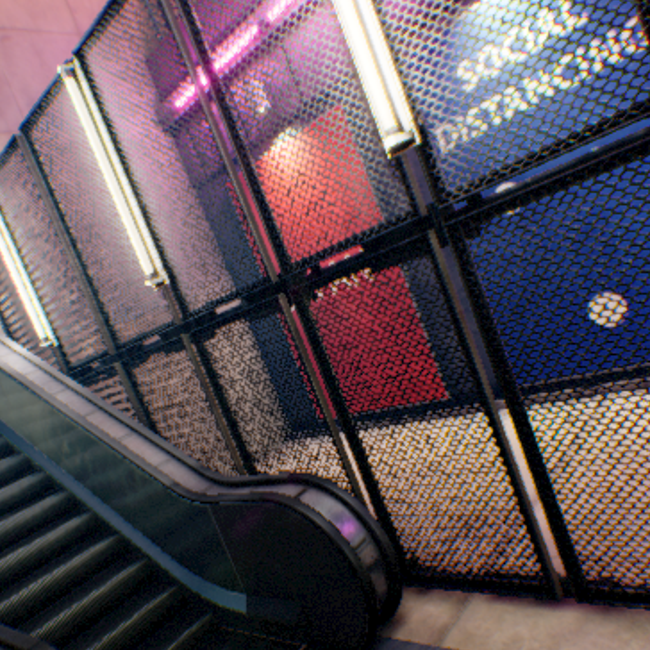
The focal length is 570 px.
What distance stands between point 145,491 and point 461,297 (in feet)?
15.9

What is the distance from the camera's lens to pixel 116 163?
4.80 meters

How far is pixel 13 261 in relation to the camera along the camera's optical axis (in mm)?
6405

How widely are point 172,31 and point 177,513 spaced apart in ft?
11.9

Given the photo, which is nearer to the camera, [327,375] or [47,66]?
[327,375]

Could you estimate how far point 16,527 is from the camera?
5.26 m

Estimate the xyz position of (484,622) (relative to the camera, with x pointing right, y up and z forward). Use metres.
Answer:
(1.01, -1.91, 3.57)

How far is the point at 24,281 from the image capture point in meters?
6.47

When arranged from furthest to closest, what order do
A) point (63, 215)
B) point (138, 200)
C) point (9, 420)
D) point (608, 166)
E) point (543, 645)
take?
1. point (9, 420)
2. point (63, 215)
3. point (138, 200)
4. point (543, 645)
5. point (608, 166)

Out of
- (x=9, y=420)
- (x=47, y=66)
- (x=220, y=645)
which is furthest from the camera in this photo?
(x=47, y=66)

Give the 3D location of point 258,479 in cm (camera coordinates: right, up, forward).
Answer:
(-53, -120, 429)

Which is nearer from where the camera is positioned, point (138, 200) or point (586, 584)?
point (586, 584)

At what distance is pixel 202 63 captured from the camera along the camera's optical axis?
3.99 meters

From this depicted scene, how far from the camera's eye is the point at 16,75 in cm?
838

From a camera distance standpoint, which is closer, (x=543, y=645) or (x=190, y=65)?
(x=543, y=645)

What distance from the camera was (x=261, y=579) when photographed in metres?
4.10

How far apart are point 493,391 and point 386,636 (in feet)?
15.4

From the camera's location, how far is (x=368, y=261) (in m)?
3.64

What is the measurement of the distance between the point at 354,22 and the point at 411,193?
92 cm

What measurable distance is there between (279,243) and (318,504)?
1.82 metres

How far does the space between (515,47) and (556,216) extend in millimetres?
1851

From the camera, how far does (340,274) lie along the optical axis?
380cm

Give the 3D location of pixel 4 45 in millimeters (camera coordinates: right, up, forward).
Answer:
(-4648, 3988, 8357)
